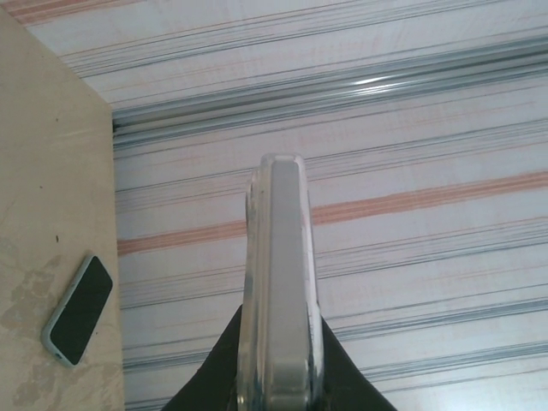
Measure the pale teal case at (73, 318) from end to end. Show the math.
Real size ≈ 14.5 cm
Opposite edges: (55, 356), (101, 264)
Size in the image = √((101 - 55)² + (356 - 264)²) = 103 px
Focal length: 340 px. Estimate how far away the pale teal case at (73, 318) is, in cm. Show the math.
Depth = focal length × real size / size in the image = 340 × 14.5 / 103 = 47.9 cm
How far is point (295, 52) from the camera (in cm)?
59.0
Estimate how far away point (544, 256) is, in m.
0.615
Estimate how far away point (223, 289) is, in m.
0.641
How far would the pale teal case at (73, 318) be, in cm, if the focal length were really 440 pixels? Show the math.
Depth = focal length × real size / size in the image = 440 × 14.5 / 103 = 61.9 cm
